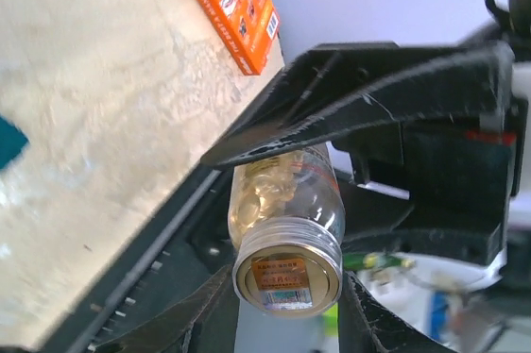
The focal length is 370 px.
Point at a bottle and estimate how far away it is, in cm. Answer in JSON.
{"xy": [286, 209], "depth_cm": 13.8}
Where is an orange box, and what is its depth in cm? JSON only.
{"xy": [240, 10], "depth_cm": 42.4}
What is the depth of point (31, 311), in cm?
26.3
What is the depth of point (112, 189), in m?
0.318
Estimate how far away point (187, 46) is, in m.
0.384
